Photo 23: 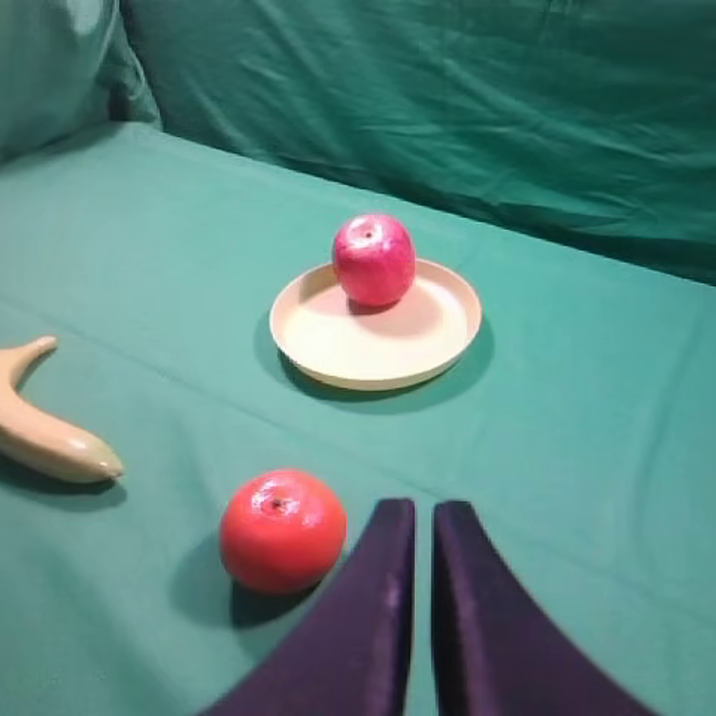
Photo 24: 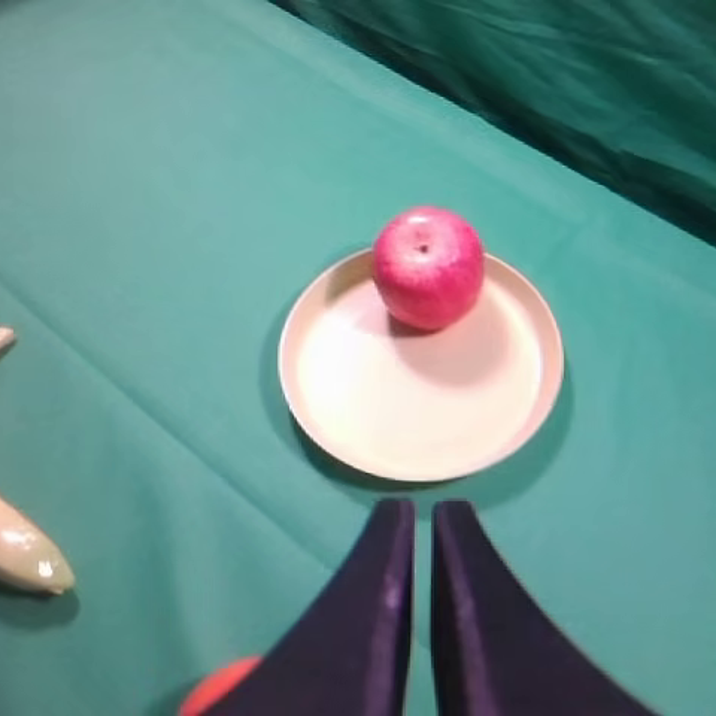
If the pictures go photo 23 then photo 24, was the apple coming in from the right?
No.
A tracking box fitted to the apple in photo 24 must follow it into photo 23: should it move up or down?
Down.
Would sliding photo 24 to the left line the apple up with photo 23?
Yes.
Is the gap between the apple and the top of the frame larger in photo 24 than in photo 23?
No.
